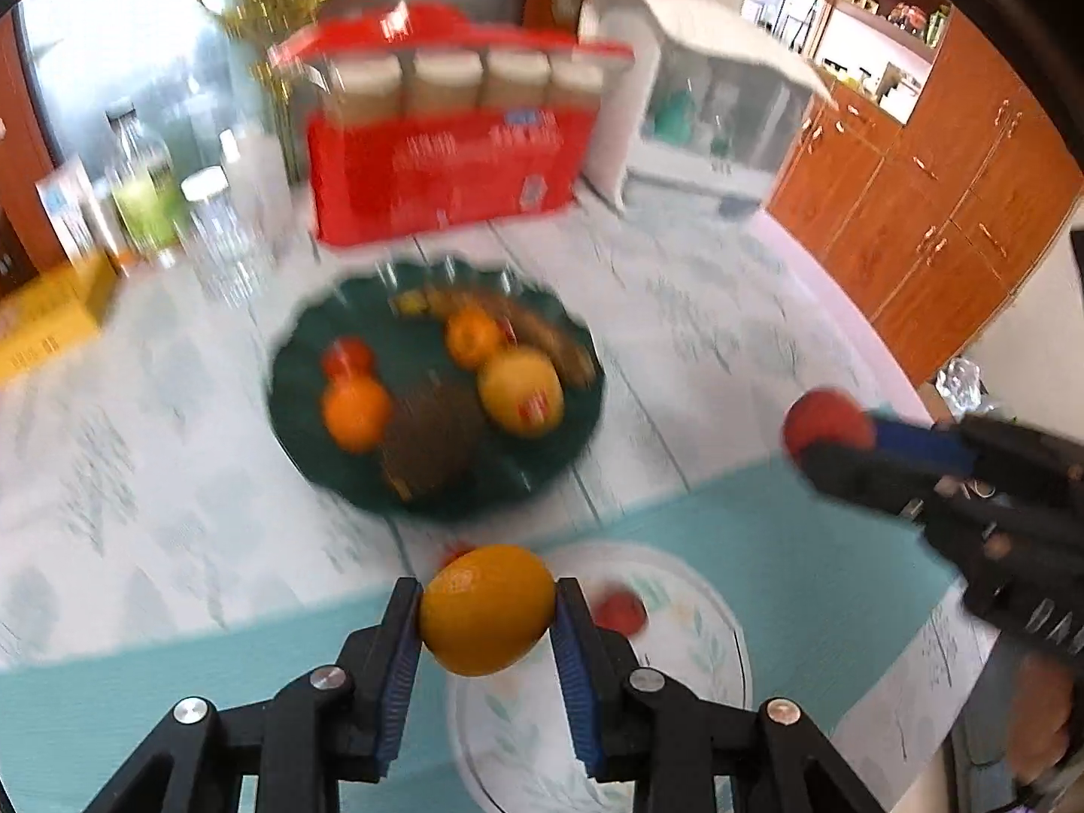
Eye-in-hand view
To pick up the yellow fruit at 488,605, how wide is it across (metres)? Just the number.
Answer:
0.034
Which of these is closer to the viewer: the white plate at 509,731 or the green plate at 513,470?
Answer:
white plate
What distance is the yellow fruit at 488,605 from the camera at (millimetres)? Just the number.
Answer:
103
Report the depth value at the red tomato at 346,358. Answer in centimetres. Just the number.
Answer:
30.8
